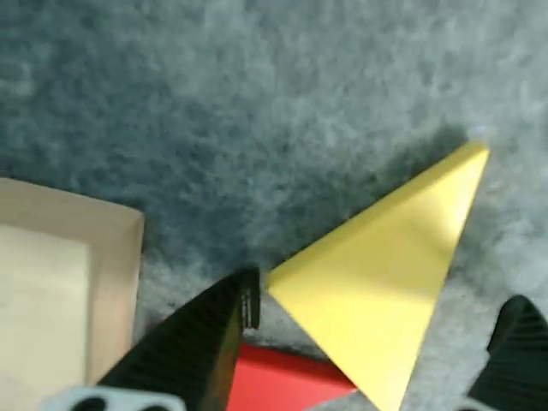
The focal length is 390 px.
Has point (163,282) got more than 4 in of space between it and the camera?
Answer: yep
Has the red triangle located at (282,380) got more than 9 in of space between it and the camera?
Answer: nope
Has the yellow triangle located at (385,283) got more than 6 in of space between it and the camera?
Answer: nope
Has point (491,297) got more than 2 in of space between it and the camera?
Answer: yep
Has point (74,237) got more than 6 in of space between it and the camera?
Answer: nope
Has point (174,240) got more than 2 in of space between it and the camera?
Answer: yep
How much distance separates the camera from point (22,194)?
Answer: about 4.1 in
